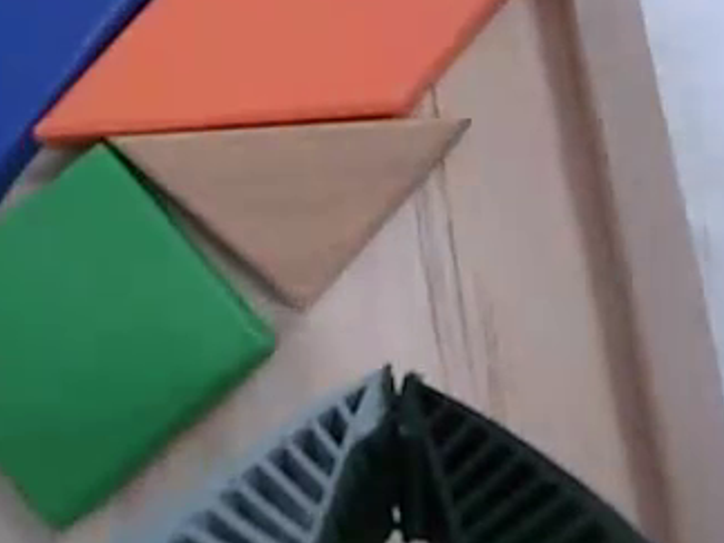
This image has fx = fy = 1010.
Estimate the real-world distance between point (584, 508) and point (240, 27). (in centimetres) Point (584, 508) and point (240, 27) are 7.1 cm apart.
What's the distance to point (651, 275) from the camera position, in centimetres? Point (651, 275) is at a depth of 12.5 cm.
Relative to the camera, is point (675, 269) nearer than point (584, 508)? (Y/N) N.
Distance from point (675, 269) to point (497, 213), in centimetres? distance from point (497, 213) to point (675, 269) is roughly 2.3 cm
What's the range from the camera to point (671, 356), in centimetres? In camera coordinates, point (671, 356) has a depth of 12.5 cm.
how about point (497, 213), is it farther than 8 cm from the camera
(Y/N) Y.
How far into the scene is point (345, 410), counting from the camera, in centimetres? The range from the camera to point (345, 410) is 11.7 cm.
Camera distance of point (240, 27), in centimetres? Point (240, 27) has a depth from the camera of 12.8 cm.
